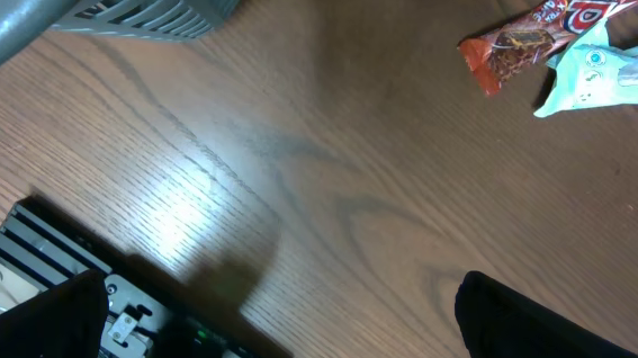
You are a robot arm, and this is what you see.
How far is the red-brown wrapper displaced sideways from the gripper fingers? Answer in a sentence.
Compared with the fingertips, the red-brown wrapper sits off to the side by 19.8 centimeters right.

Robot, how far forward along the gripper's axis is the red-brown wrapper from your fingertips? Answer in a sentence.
The fingertips would draw level with the red-brown wrapper after a forward move of 24.6 centimeters.

